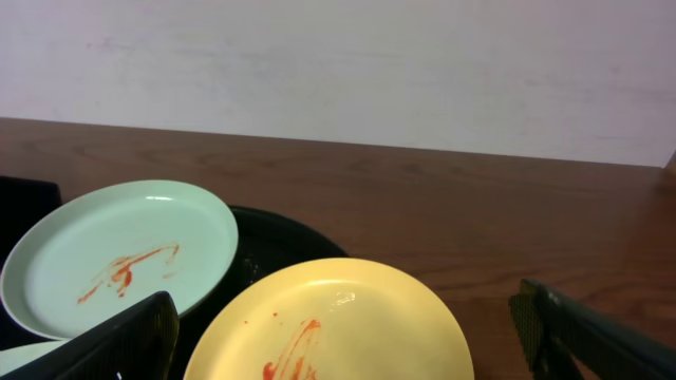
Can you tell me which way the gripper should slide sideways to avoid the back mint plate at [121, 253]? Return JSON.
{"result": "right"}
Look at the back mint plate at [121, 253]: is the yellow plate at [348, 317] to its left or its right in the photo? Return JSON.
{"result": "right"}
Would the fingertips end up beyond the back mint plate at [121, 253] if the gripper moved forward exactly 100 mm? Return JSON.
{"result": false}
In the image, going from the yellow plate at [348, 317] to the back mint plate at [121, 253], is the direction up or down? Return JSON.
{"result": "up"}
